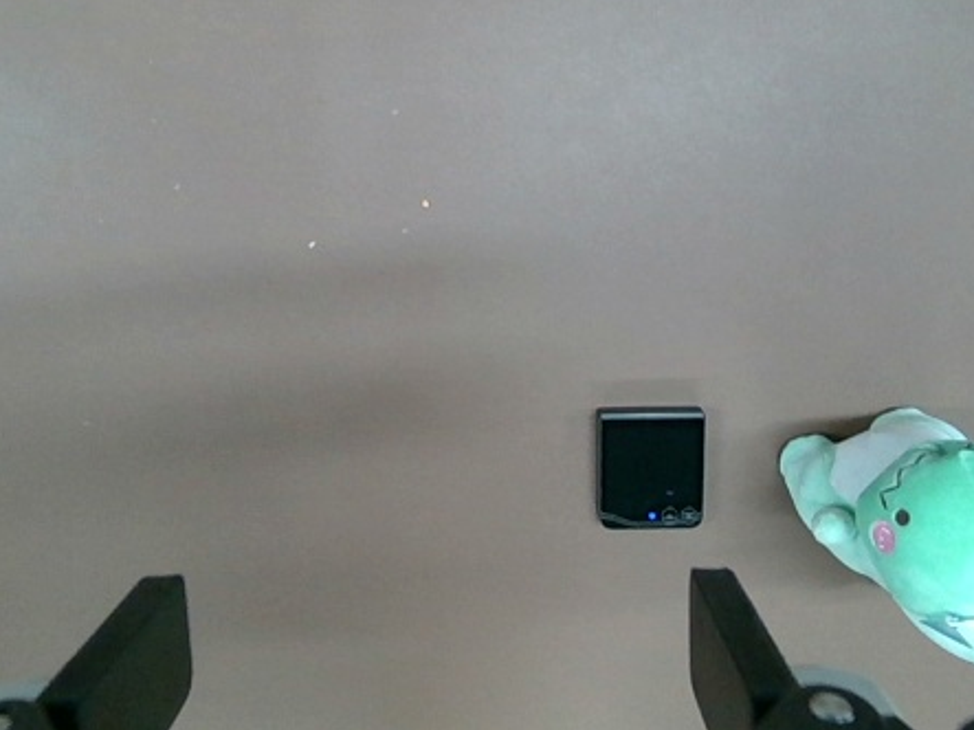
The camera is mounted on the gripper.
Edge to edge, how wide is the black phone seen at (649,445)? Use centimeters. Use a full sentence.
A grasp on the black phone seen at (649,445) requires a jaw opening of about 7.0 centimeters.
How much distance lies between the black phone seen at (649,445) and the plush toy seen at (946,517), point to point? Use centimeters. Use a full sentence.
distance from the black phone seen at (649,445) to the plush toy seen at (946,517) is roughly 20.0 centimeters
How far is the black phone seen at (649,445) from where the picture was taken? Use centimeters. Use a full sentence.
From where the picture was taken, the black phone seen at (649,445) is about 57.6 centimeters away.
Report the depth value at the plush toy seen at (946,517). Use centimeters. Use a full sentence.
Along the camera's viewing axis, the plush toy seen at (946,517) is 41.3 centimeters out.
